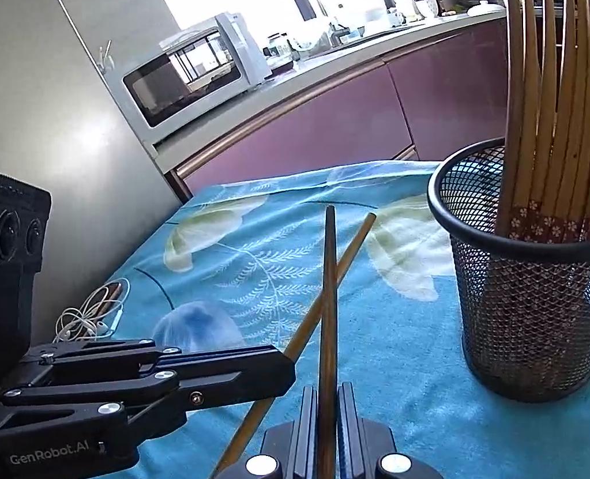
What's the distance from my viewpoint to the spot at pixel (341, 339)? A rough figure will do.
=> 22cm
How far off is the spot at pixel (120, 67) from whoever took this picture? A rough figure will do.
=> 75cm
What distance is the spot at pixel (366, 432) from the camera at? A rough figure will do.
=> 9cm
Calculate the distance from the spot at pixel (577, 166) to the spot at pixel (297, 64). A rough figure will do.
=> 130cm
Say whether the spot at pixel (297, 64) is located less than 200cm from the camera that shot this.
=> yes
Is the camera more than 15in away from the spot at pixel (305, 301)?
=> no
